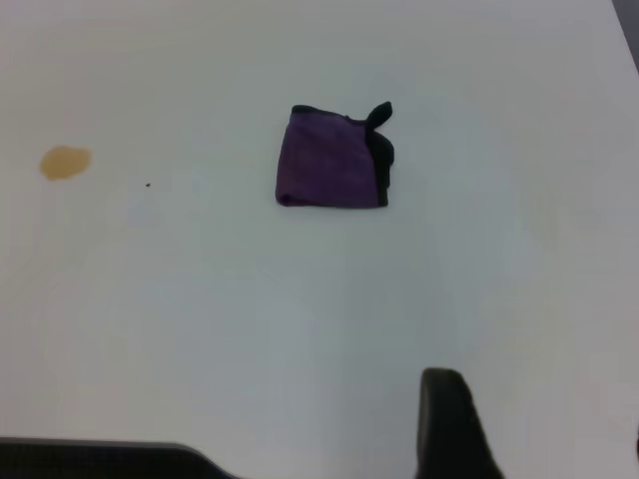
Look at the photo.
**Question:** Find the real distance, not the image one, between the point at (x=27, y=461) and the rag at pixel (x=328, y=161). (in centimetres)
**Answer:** 36.4 cm

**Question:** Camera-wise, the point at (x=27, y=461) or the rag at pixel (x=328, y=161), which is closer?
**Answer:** The point at (x=27, y=461)

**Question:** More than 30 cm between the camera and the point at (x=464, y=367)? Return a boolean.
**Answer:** True

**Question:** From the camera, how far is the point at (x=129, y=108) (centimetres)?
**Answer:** 66.1 cm

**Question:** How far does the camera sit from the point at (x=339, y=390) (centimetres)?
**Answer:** 49.3 cm

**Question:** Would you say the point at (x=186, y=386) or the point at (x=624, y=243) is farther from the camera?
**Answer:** The point at (x=624, y=243)

